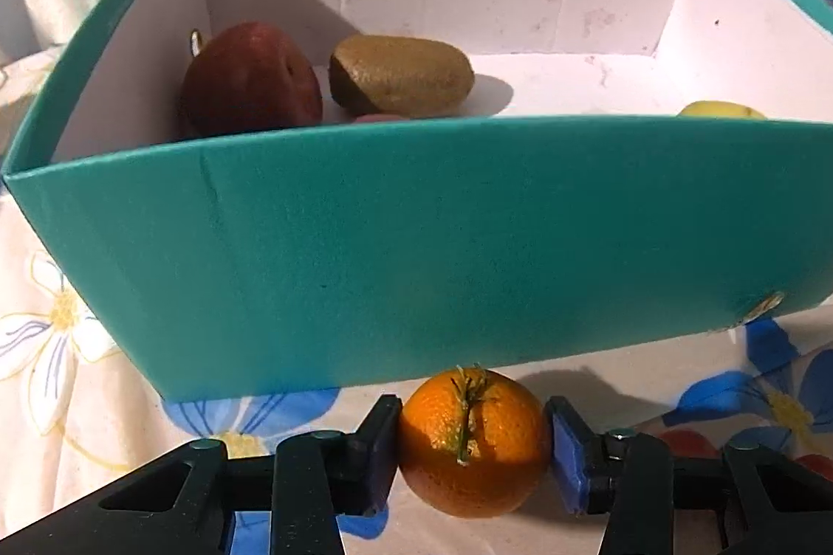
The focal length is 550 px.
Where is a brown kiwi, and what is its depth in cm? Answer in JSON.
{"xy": [403, 75], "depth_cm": 24.0}
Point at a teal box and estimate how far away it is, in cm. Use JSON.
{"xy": [470, 262], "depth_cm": 13.6}
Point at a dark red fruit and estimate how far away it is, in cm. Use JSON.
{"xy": [252, 81], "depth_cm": 19.8}
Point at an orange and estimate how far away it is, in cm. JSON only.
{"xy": [475, 443], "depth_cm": 11.7}
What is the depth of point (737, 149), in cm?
11.9
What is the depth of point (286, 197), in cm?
10.5
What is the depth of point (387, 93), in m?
0.242
